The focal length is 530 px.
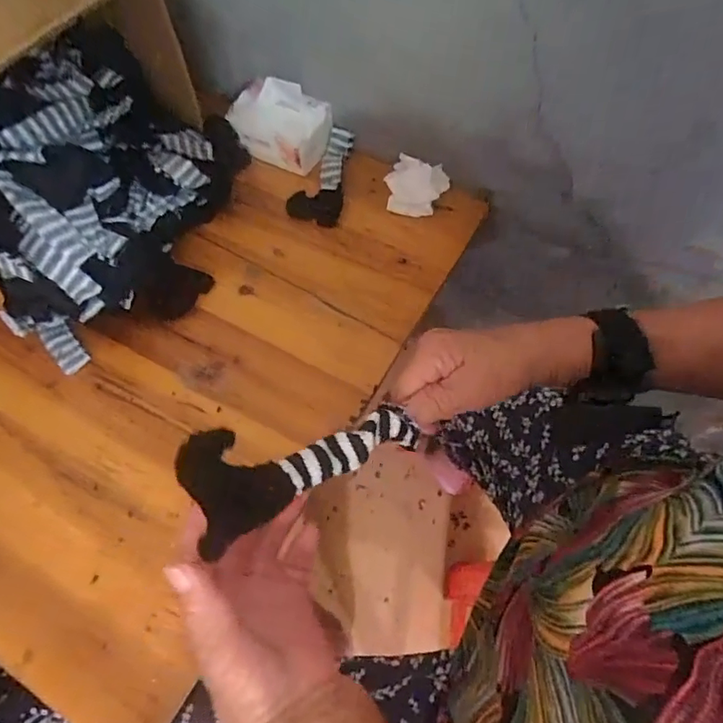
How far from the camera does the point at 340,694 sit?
11.30 inches

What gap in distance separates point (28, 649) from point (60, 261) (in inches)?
15.43

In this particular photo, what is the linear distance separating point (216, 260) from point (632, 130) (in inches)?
20.12

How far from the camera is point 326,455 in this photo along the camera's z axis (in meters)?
0.324

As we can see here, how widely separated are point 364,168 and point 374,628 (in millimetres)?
763

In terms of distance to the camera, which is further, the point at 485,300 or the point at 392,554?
the point at 392,554

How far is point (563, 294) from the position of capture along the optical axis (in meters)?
0.790

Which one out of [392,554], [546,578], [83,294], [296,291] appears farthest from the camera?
[392,554]

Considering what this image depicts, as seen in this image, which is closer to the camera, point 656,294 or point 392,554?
point 656,294

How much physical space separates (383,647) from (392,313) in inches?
23.65

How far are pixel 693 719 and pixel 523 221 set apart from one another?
63.2 cm

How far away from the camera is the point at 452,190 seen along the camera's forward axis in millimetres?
739

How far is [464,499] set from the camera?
3.293ft

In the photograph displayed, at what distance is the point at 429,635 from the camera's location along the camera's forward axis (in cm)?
92.6

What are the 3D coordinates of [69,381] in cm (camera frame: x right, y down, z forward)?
(-34.3, 2.3, 62.5)

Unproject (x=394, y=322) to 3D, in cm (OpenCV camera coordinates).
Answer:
(4.1, -4.8, 65.5)

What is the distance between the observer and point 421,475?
1010mm

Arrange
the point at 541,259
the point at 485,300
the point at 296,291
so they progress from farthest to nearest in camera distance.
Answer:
the point at 485,300, the point at 541,259, the point at 296,291

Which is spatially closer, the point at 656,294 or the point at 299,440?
the point at 299,440

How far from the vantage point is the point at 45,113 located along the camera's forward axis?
0.644 m

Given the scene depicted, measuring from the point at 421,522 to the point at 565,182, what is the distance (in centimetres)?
64.2

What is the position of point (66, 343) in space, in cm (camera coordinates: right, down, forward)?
(-35.7, -2.2, 64.2)

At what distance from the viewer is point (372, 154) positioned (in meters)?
0.790
